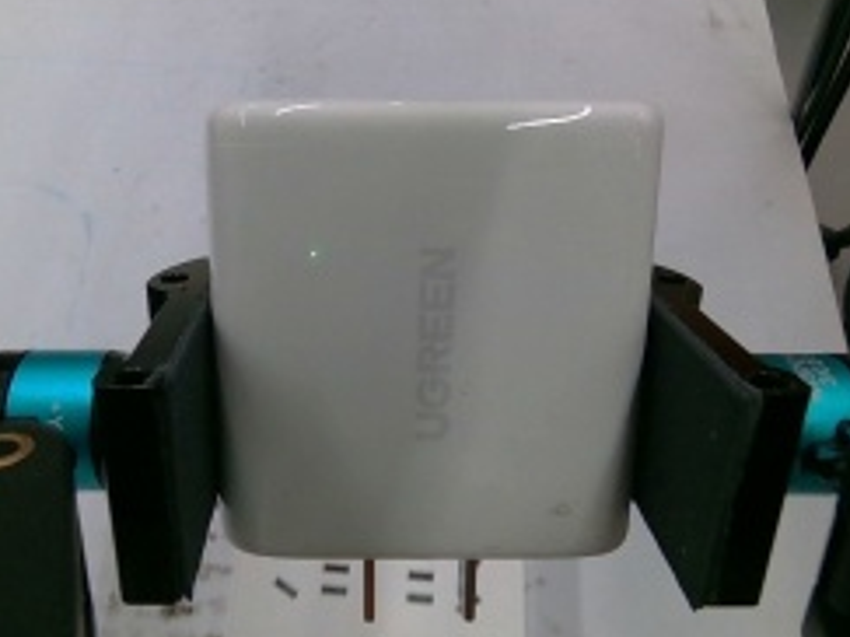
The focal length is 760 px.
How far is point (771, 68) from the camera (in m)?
0.355
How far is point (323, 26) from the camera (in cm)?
36.6
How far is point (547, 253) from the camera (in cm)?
8.2
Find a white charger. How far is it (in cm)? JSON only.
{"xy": [435, 229], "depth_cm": 8.2}
